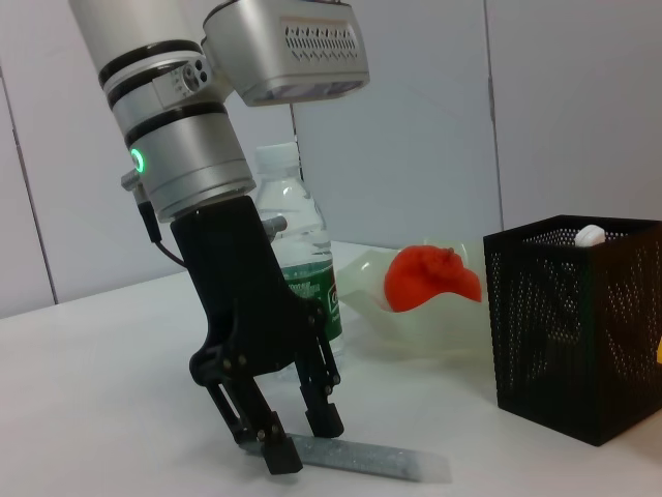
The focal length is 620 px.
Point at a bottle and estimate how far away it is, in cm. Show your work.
Pixel: (302, 247)
Edge pixels: (266, 147), (342, 357)
Size in the image = sqrt((342 - 266)^2 + (357 - 147)^2) = 223 px
True size ≈ 17.0 cm
Distance from the camera = focal length * true size / size in the image = 620 * 17.0 / 223 = 47.3 cm
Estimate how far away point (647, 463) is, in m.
0.317
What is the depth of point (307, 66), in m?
0.290
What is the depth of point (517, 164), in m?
0.690
